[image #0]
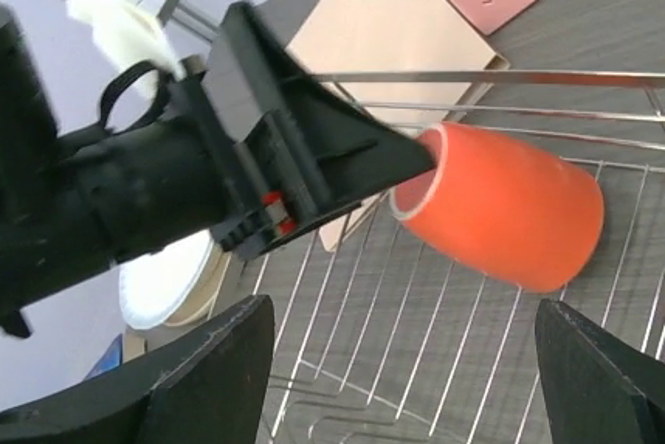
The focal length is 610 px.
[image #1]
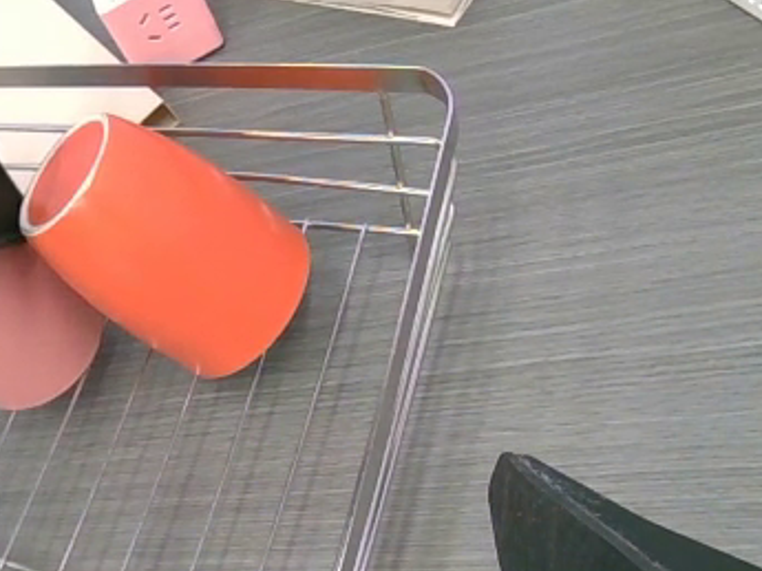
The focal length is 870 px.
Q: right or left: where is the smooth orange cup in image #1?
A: left
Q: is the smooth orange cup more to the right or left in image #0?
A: right
